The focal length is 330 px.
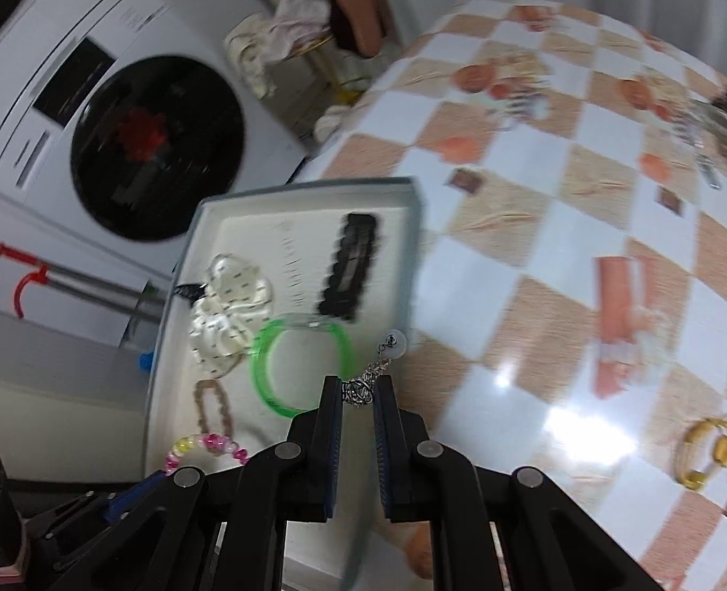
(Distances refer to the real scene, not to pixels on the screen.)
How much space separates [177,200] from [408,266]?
0.782 m

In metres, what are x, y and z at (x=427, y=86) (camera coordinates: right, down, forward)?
(0.065, -0.210, 0.279)

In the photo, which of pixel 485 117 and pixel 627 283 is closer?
pixel 627 283

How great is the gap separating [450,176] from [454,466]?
0.223 metres

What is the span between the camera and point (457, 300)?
8.34 inches

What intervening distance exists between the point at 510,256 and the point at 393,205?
9.3cm

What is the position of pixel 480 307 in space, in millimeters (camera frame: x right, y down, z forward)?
(76, 7, 205)

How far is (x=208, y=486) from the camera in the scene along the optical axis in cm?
6.3

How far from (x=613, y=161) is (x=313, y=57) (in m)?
1.270

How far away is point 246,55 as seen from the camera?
2.058ft

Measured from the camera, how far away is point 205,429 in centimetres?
24.5

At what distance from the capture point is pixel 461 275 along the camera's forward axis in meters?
0.216

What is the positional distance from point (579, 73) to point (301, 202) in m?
0.317

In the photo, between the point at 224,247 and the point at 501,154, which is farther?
the point at 224,247

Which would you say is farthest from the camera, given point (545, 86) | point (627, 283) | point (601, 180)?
point (545, 86)

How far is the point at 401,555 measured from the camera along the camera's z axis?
16.9 centimetres

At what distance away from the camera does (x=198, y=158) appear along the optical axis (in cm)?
74.5

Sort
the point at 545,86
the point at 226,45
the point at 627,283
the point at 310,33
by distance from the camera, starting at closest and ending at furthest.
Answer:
the point at 627,283 < the point at 545,86 < the point at 310,33 < the point at 226,45

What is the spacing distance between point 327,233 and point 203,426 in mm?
197

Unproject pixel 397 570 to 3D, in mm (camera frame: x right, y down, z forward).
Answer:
(25, 187, 166)

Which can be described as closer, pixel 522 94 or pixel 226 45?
pixel 522 94

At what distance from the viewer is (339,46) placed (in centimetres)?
62.3

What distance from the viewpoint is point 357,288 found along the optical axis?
0.217m
